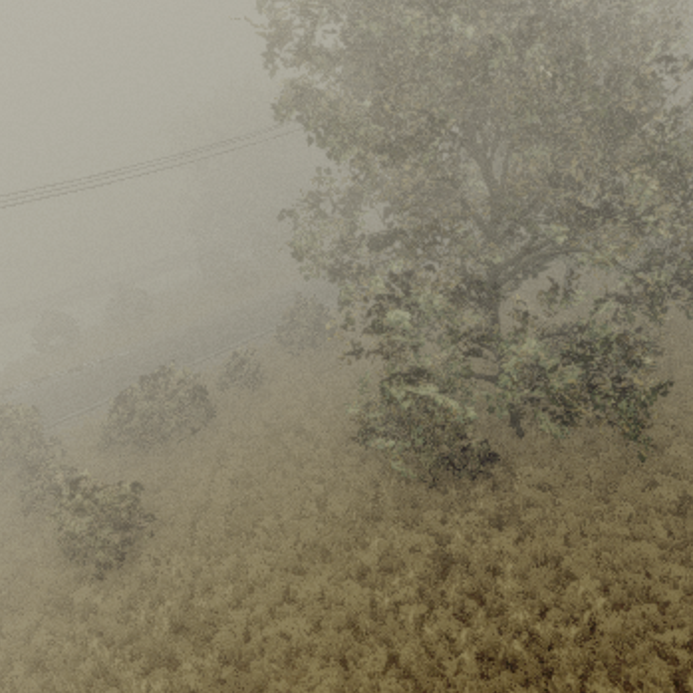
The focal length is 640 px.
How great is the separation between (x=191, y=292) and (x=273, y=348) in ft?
70.1

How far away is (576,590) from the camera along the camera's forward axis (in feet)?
44.3

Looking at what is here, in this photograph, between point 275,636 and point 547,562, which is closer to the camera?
point 275,636

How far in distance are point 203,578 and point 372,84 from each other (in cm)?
1354

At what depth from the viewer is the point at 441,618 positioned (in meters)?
13.7

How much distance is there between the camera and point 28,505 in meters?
21.5

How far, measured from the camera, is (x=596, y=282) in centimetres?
3188

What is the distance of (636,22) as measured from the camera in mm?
17029

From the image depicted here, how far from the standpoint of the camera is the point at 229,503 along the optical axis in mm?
20259

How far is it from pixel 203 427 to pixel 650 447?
17.3 metres

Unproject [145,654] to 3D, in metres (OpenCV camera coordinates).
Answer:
(-4.68, 7.14, 14.42)

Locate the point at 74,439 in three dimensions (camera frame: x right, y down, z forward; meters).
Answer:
(-12.48, 4.27, 28.37)

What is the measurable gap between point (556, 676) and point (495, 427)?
9691mm

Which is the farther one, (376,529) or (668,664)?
(376,529)

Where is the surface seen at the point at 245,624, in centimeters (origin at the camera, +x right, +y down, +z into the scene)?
(-243, 656, 1479)

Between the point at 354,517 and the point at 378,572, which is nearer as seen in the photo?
the point at 378,572

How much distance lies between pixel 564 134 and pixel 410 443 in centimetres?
903

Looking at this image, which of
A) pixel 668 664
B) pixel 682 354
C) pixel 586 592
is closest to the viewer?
pixel 668 664

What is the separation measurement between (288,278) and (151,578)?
110ft

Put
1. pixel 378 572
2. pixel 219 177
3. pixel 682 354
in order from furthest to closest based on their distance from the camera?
pixel 219 177, pixel 682 354, pixel 378 572

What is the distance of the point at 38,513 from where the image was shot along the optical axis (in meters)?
21.9

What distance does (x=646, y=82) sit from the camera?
14093mm
